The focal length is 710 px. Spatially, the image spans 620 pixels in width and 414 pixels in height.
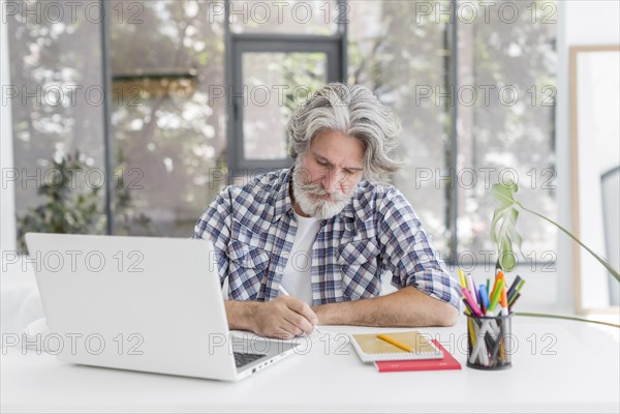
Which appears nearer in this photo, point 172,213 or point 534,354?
point 534,354

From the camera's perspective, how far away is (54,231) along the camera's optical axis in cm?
525

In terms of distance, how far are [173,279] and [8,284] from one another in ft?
6.36

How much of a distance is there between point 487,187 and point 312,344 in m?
4.11

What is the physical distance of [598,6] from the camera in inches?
161

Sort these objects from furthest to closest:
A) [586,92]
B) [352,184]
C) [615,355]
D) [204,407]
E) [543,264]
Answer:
[543,264] > [586,92] > [352,184] > [615,355] > [204,407]

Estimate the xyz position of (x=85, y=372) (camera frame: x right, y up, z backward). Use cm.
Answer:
(-44, -32, -138)

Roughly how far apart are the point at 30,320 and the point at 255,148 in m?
2.91

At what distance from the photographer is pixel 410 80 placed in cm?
552

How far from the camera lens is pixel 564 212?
414 centimetres

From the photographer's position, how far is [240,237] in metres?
2.21

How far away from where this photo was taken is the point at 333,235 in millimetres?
2199

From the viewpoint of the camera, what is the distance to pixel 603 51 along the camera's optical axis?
4047 millimetres

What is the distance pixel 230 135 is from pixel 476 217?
1981mm

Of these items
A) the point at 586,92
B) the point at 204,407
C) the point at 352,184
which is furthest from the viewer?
the point at 586,92

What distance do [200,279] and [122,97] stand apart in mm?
4663

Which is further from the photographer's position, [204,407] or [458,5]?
[458,5]

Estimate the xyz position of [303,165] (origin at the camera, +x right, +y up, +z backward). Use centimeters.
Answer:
(-2, 13, -218)

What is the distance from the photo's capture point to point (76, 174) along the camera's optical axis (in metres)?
5.38

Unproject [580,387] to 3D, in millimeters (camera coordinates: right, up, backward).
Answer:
(476, -318, -1249)

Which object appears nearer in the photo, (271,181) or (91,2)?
(271,181)

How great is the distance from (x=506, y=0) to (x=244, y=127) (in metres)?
2.22

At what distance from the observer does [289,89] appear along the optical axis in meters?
5.35
